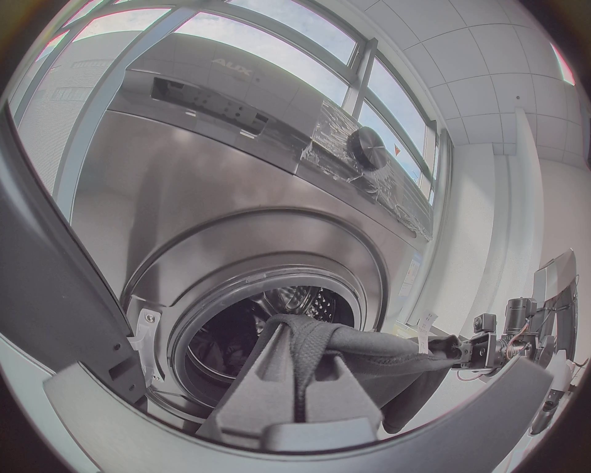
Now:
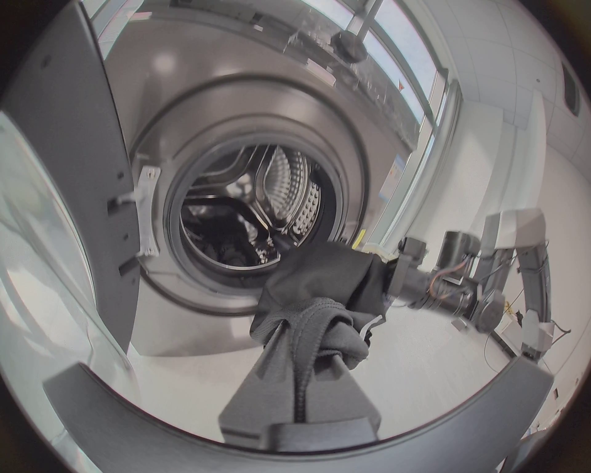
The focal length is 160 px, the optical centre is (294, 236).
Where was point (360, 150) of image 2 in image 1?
[377, 264]
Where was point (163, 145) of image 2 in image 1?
[162, 288]
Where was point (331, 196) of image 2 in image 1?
[347, 312]
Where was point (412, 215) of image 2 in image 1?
[424, 276]
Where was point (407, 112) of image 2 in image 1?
[421, 205]
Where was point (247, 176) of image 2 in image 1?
hidden
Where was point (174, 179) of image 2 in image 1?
[176, 324]
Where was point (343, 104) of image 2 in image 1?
[361, 224]
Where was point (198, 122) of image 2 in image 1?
[199, 267]
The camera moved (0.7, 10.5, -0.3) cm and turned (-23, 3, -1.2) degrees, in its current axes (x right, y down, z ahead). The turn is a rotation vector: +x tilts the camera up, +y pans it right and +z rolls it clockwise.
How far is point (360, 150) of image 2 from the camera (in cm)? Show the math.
Same point in image 1: (377, 264)
Lens distortion: too large to triangulate
Estimated depth ~ 26.3 cm
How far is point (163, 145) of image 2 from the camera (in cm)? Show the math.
Same point in image 1: (162, 288)
Lens distortion: too large to triangulate
Estimated depth ~ 13.9 cm
